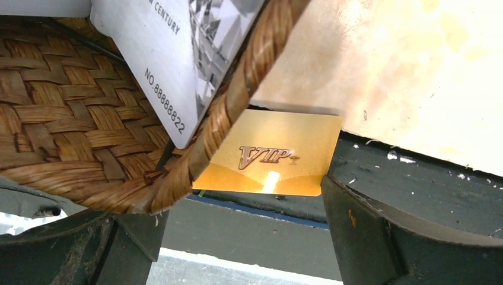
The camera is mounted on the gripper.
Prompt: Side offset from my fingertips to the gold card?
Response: Around 1.4cm right.

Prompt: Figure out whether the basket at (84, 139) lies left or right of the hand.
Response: Left, judging by the image.

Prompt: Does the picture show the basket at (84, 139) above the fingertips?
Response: Yes.

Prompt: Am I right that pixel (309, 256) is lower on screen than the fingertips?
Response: Yes.

